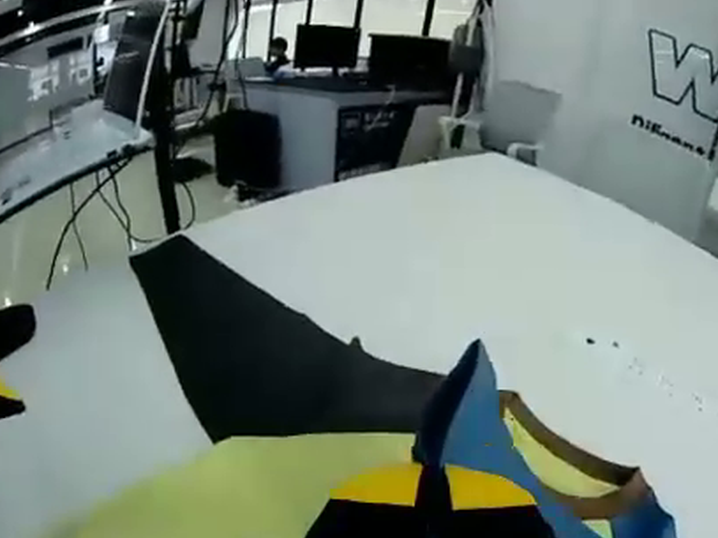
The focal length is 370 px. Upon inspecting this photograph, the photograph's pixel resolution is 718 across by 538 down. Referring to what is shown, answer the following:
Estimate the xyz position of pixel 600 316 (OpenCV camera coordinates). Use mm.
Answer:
(281, 53, 368)

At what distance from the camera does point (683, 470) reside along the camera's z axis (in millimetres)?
189

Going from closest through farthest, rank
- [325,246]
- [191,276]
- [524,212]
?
[191,276]
[325,246]
[524,212]

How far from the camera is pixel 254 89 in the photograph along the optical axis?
2.343 m

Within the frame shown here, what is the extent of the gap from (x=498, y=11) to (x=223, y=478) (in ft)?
8.787

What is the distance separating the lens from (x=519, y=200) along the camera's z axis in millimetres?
656

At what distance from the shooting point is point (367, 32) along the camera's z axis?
3.543m

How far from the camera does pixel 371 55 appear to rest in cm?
327.9

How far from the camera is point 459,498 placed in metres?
0.076

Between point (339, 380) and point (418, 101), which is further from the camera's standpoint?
point (418, 101)

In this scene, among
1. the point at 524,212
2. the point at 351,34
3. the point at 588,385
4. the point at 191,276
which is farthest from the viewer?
the point at 351,34

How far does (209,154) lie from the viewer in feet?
10.815

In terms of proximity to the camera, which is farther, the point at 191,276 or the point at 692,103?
the point at 692,103

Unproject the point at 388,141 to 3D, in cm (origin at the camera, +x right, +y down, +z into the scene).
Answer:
(16.5, -78.3, 220.1)

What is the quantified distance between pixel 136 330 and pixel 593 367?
45.2 cm

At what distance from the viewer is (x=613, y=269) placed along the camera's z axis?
1.532ft

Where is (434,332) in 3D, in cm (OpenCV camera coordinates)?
(7.0, 5.9, 34.0)

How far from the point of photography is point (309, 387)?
11.03 inches

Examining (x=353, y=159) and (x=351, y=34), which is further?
(x=351, y=34)

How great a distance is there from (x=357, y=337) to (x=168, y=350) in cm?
17.6

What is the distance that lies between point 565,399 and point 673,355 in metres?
0.191

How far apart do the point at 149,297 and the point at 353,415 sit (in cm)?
26.4

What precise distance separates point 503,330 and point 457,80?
232.1cm
